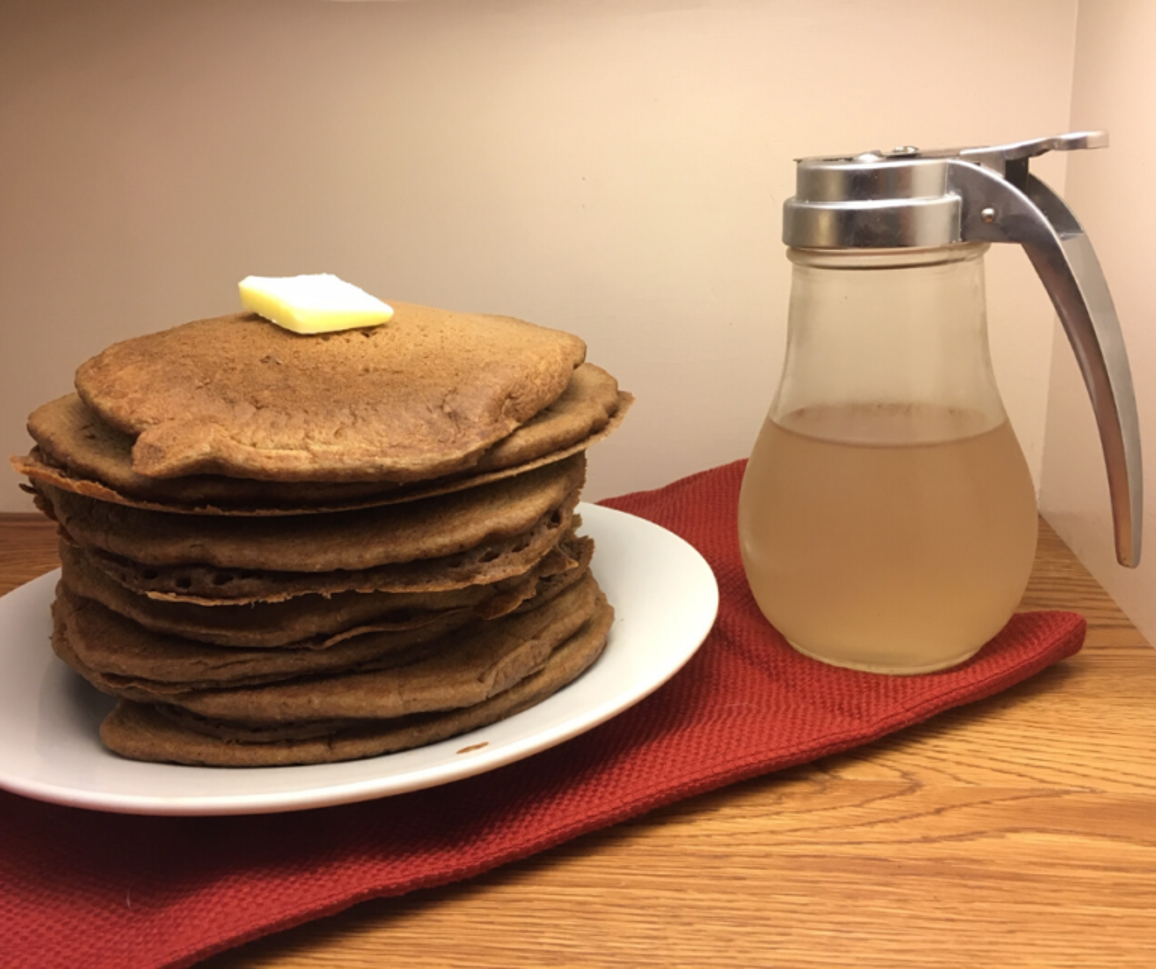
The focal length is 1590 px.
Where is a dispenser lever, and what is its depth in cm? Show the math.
Location: (1069, 301)
Edge pixels: (1000, 148), (1138, 563)
Size in the image = sqrt((1138 - 1000)^2 + (563 - 148)^2) = 437 px
Actual size ≈ 11.4 cm
Distance = focal length * actual size / size in the image = 1590 * 11.4 / 437 = 41.5 cm
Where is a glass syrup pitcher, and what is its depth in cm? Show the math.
Location: (915, 408)
Edge pixels: (870, 670), (965, 151)
Size in the image = sqrt((965 - 870)^2 + (670 - 151)^2) = 528 px
Actual size ≈ 14.6 cm
Distance = focal length * actual size / size in the image = 1590 * 14.6 / 528 = 44.0 cm
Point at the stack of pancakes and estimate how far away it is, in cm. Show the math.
Location: (325, 530)
Edge pixels: (63, 566), (578, 494)
Size in the image = sqrt((578 - 63)^2 + (566 - 494)^2) = 520 px
Actual size ≈ 13.0 cm
Distance = focal length * actual size / size in the image = 1590 * 13.0 / 520 = 39.8 cm
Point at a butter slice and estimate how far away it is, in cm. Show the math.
Location: (312, 303)
Edge pixels: (241, 294), (392, 313)
Size in the image = sqrt((392 - 241)^2 + (313 - 294)^2) = 152 px
Actual size ≈ 4.2 cm
Distance = focal length * actual size / size in the image = 1590 * 4.2 / 152 = 43.9 cm
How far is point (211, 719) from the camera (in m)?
0.401
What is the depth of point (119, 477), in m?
0.382
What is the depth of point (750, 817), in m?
0.408
